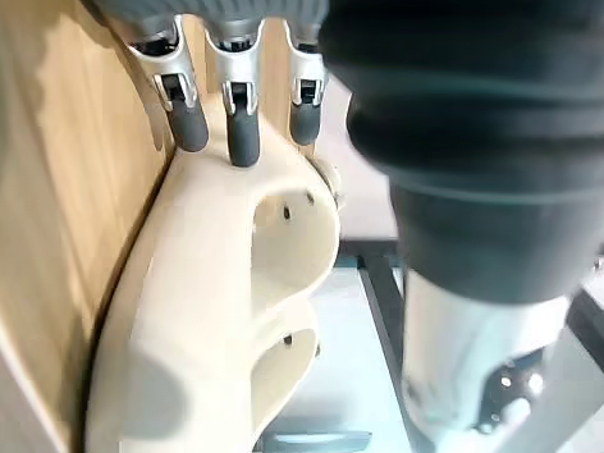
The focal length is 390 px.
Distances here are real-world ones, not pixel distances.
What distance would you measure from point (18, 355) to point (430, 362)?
0.241 feet

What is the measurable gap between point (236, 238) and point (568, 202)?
86 millimetres

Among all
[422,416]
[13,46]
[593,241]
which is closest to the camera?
[13,46]

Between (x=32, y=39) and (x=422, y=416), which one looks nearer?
(x=32, y=39)

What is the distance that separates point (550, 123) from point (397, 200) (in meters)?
0.034

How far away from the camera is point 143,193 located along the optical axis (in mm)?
115

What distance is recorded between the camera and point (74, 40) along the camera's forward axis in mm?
67

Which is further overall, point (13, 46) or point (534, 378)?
point (534, 378)

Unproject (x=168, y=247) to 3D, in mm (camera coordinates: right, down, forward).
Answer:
(-35, 5, 100)

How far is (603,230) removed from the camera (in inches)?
2.59

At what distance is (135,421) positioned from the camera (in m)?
0.070

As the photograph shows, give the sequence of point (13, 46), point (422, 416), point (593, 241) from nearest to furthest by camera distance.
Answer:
point (13, 46), point (593, 241), point (422, 416)

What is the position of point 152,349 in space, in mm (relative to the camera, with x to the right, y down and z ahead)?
(-30, 25, 78)

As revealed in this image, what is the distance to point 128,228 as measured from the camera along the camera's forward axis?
0.106 metres

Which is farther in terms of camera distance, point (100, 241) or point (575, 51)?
point (100, 241)

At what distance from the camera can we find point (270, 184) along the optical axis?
0.147 meters

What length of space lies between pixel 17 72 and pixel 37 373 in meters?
0.049

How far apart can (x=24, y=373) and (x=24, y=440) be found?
14 mm

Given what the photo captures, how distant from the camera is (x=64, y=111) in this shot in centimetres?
6.2

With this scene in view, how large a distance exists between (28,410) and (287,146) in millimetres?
126

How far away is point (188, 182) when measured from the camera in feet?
0.409

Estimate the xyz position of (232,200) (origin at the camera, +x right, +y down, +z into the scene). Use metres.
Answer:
(-0.023, -0.009, 0.128)

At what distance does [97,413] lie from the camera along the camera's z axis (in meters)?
0.072
